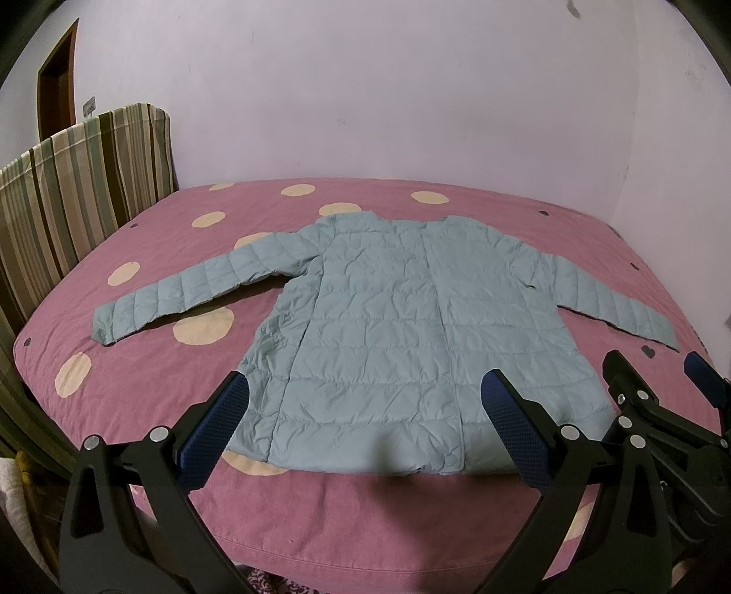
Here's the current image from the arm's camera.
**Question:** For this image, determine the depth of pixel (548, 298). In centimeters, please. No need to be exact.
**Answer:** Maybe 42 centimeters.

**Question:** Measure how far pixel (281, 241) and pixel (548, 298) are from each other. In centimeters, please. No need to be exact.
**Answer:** Around 50 centimeters.

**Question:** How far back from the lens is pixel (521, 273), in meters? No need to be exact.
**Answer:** About 0.46 meters from the camera.

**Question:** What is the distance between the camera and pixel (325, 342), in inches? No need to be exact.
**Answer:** Roughly 13 inches from the viewpoint.

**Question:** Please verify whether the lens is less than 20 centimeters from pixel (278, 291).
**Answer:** no

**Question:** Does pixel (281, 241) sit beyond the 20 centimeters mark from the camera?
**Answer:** yes

